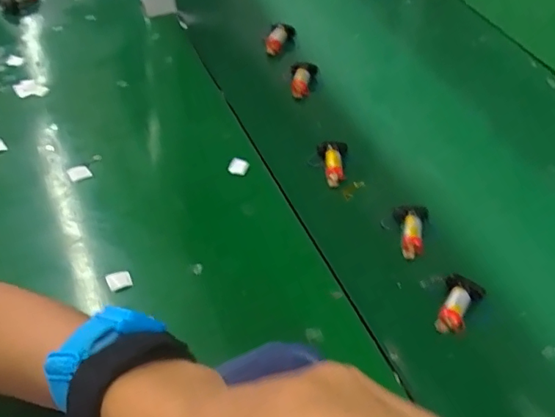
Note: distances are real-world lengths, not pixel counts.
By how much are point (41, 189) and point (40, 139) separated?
76 millimetres

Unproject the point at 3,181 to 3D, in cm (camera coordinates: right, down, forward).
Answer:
(-27.3, -2.7, 50.2)

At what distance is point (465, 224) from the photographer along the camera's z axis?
56.7 centimetres

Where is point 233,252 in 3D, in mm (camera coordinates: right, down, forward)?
(-40, 40, 459)

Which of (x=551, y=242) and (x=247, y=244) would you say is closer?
(x=247, y=244)

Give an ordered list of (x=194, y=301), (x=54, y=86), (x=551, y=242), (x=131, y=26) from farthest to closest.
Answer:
(x=131, y=26) → (x=54, y=86) → (x=551, y=242) → (x=194, y=301)

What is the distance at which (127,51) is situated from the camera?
0.649m

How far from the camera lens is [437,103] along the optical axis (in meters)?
0.669

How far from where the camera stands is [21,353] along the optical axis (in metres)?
0.280

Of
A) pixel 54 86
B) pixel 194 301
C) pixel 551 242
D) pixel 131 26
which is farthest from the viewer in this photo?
pixel 131 26

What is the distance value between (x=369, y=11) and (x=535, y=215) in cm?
42.0

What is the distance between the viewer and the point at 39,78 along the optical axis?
60.9 cm

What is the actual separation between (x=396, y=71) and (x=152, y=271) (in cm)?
46.3

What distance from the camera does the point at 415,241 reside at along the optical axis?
1.521 feet

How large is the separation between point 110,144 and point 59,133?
2.48 inches

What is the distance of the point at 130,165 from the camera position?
516 mm

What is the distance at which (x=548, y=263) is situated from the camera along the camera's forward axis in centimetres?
54.0

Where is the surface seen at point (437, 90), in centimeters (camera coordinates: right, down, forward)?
(21.8, -16.0, 68.4)

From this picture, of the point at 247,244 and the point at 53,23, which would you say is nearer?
the point at 247,244

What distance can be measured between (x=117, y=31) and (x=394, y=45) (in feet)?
1.309

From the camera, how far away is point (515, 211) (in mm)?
551

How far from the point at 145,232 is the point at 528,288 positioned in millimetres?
410

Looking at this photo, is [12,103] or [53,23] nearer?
[12,103]
